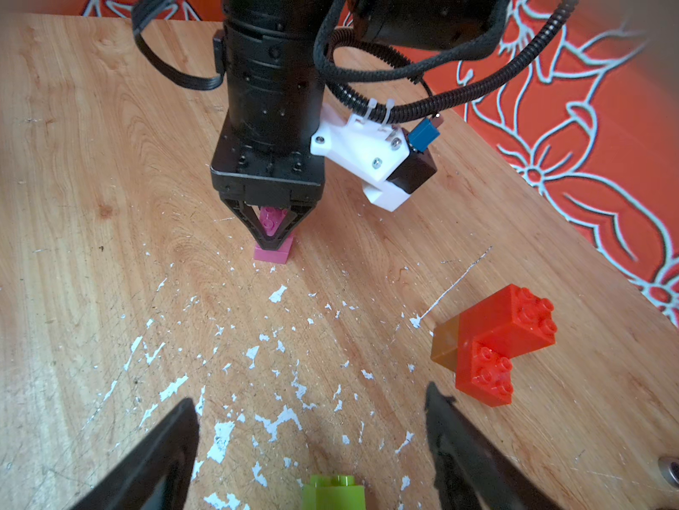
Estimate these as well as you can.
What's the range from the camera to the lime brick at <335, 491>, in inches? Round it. 7 inches
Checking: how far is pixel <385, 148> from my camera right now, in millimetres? 196 millimetres
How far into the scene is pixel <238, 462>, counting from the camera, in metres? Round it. 0.19 metres
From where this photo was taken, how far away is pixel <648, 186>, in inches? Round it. 17 inches
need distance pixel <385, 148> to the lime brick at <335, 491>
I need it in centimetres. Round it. 21 centimetres
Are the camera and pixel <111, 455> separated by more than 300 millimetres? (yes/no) no
